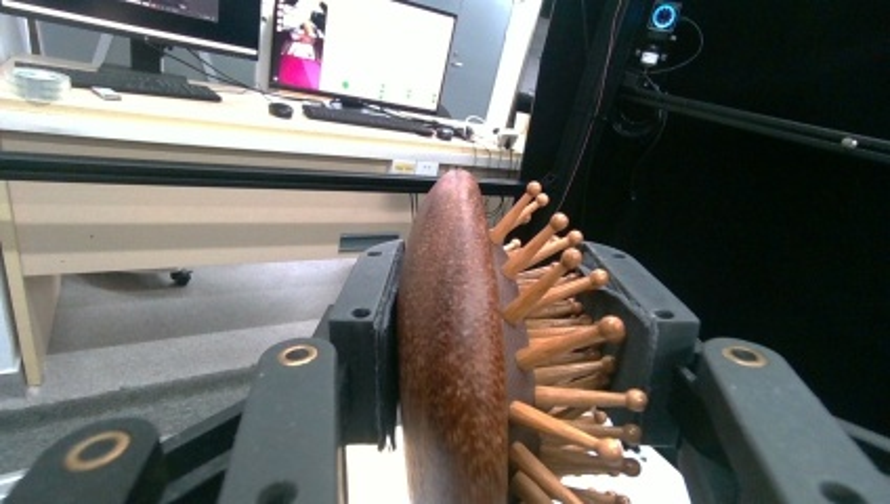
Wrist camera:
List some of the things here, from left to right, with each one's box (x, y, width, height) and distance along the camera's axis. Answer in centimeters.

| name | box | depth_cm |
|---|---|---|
| black keyboard | [15, 61, 207, 42] | 125.2 |
| computer monitor | [269, 0, 186, 113] | 160.5 |
| black computer mouse | [269, 103, 25, 17] | 131.9 |
| black keyboard | [302, 105, 133, 31] | 142.0 |

